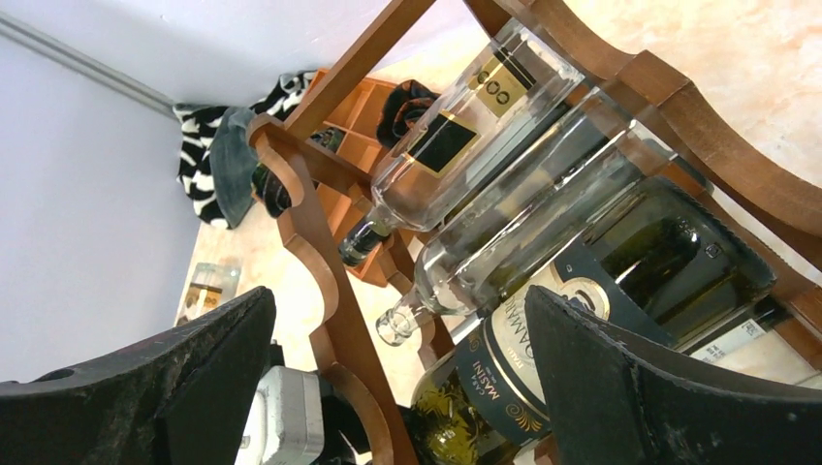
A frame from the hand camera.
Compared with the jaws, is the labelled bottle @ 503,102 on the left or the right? Right
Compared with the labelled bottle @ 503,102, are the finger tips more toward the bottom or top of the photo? Bottom
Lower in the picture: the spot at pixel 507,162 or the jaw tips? The jaw tips
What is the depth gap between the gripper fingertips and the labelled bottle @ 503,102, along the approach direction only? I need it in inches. 7.7 in
